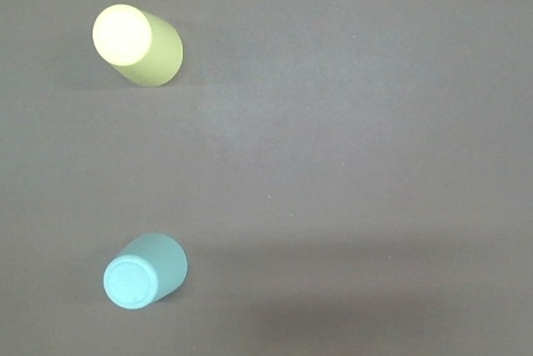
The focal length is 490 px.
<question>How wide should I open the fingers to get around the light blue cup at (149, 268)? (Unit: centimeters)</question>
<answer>6.6 cm</answer>
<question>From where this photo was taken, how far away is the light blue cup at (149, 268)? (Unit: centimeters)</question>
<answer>48.4 cm</answer>
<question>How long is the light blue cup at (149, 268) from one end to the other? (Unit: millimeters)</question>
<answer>96 mm</answer>
